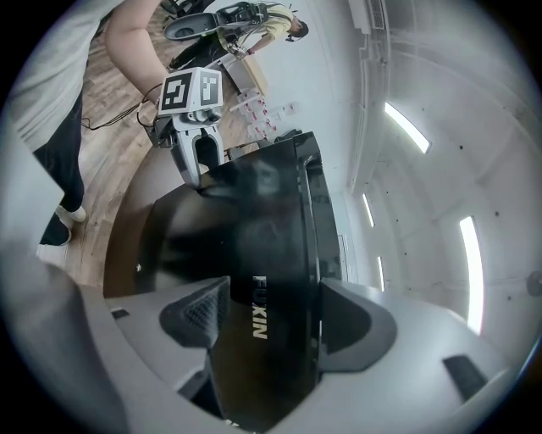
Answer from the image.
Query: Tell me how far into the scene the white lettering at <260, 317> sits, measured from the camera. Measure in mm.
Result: 93 mm
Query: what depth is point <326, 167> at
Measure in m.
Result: 4.452 m
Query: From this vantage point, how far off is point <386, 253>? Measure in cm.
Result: 350.2 cm
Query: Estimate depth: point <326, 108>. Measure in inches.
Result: 100.4 in
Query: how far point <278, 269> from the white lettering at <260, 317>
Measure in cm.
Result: 4.6 cm
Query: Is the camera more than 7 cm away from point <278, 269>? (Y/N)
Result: Y
